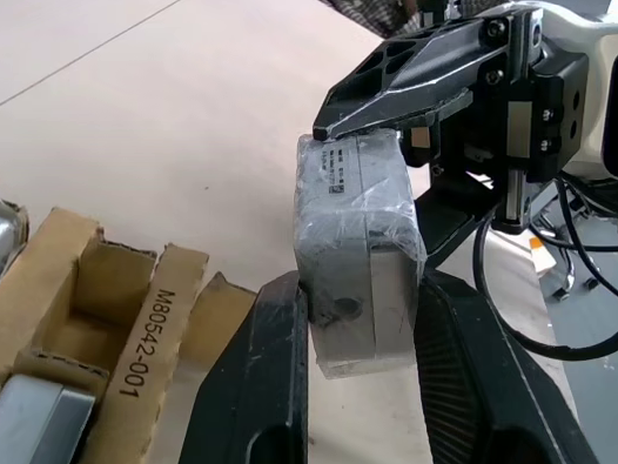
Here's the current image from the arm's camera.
Input: Is the spot at <436, 47> in excess of 6cm from the lens? Return a boolean.
Output: true
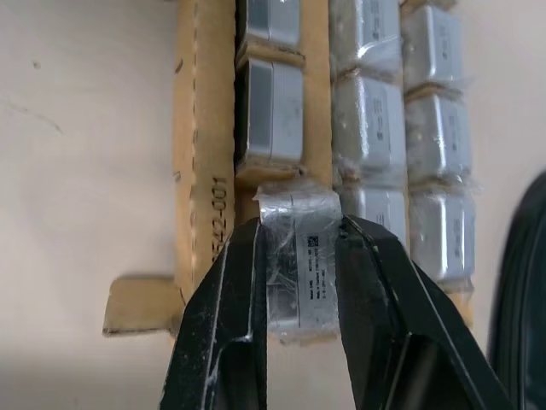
Input: Is the spot at <528, 264> in excess of 50cm from the lens? Return a boolean.
Output: false
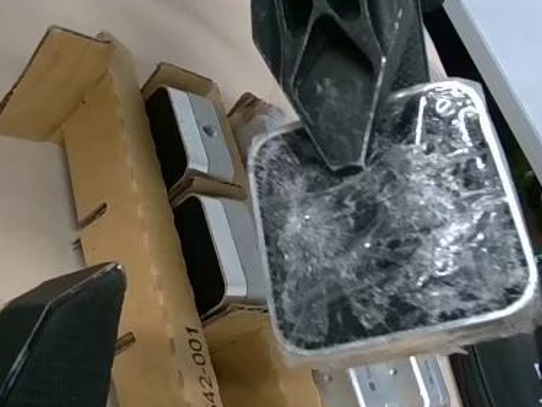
Input: Is the spot at <218, 193> in excess of 9cm from the lens? Return a boolean.
Output: true
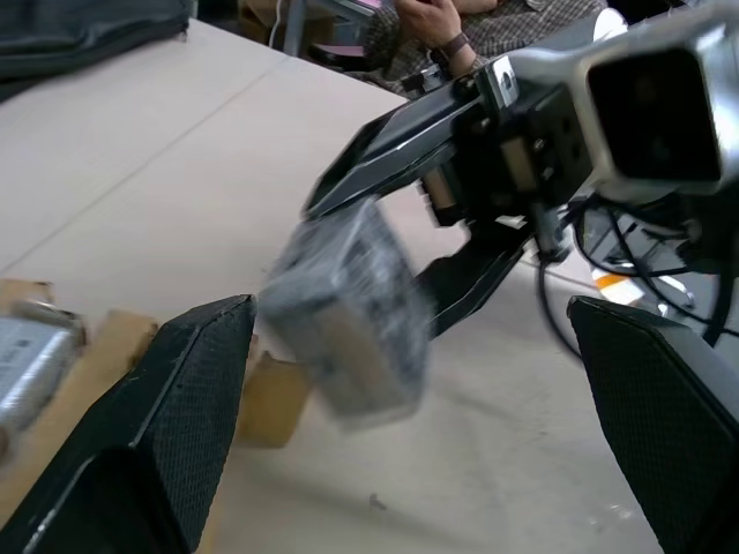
Input: Is the spot at <237, 95> in excess of 61cm from the lens? Return a boolean.
Output: false
